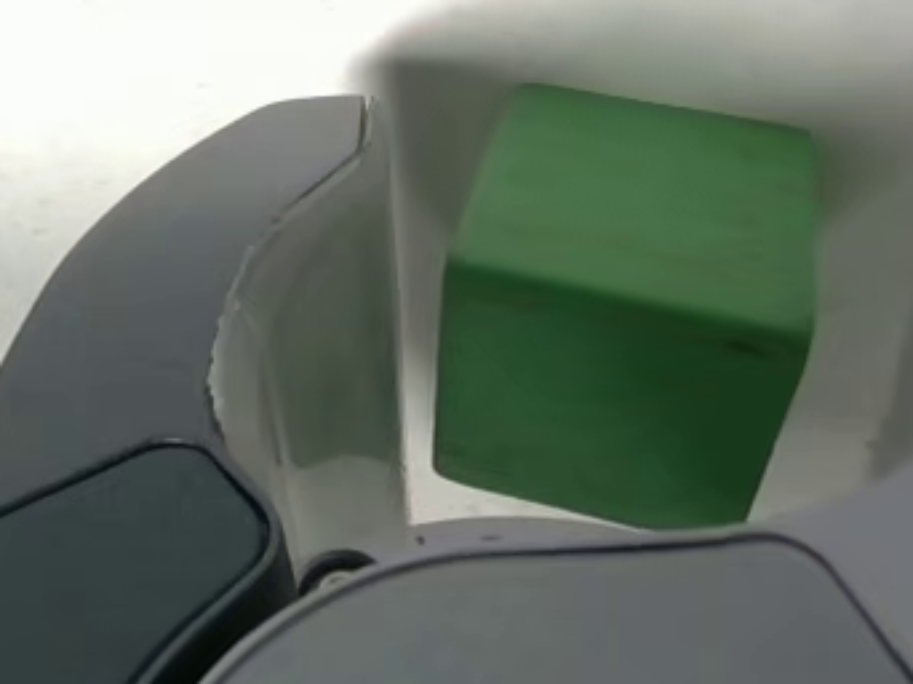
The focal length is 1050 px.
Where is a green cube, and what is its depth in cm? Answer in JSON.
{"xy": [631, 311], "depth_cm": 11.0}
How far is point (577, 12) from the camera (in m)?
0.136
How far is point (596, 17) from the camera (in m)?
0.136
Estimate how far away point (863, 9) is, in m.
0.124
